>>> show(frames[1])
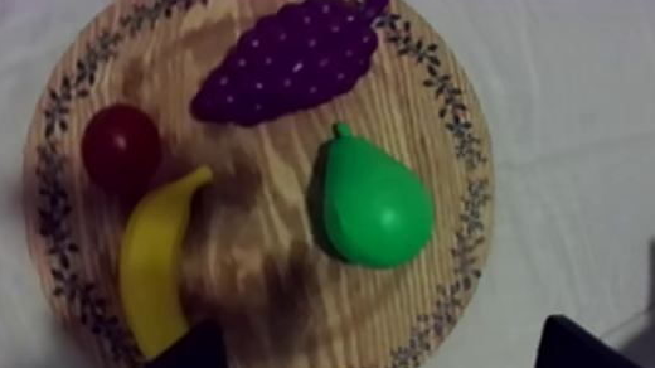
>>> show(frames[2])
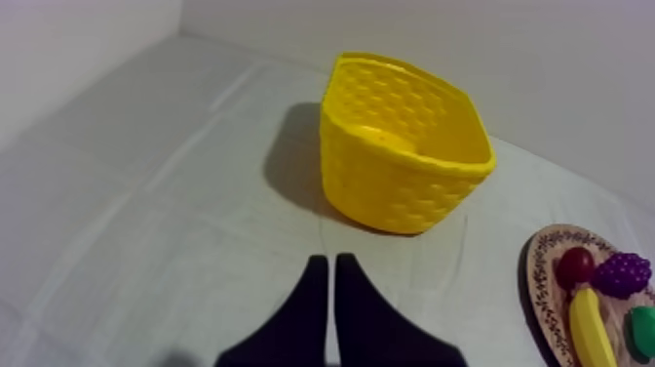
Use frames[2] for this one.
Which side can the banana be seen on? right
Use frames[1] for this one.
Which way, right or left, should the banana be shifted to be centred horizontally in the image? right
